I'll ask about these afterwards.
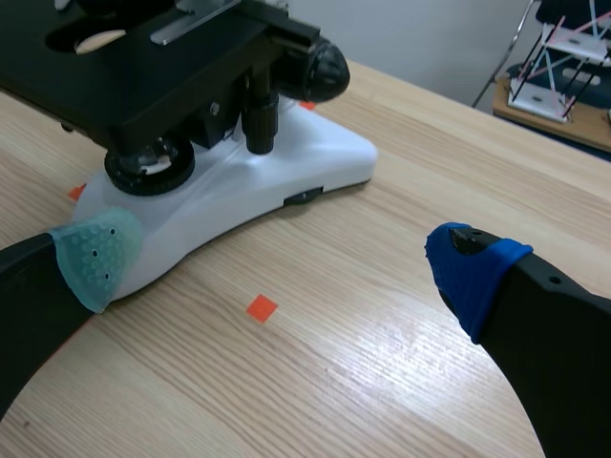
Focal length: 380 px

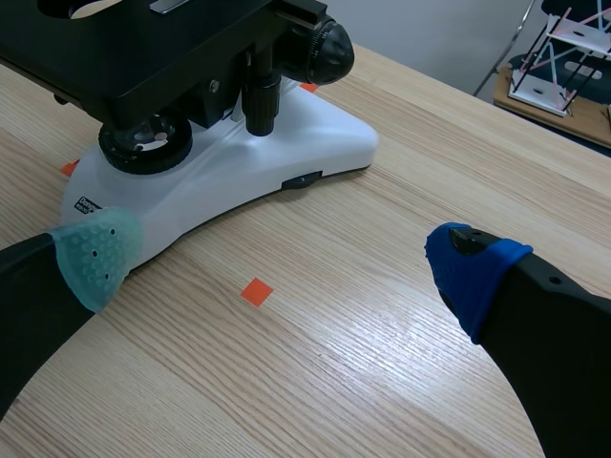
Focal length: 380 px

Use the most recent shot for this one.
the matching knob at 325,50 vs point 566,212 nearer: The matching knob at 325,50.
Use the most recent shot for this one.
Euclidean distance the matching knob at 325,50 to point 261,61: 4.7 cm.
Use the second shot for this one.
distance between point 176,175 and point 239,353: 14.3 cm.
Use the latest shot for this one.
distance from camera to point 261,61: 24.3 cm.
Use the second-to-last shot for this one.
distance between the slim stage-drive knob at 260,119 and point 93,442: 25.2 cm.
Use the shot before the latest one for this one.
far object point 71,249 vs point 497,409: Point 497,409.
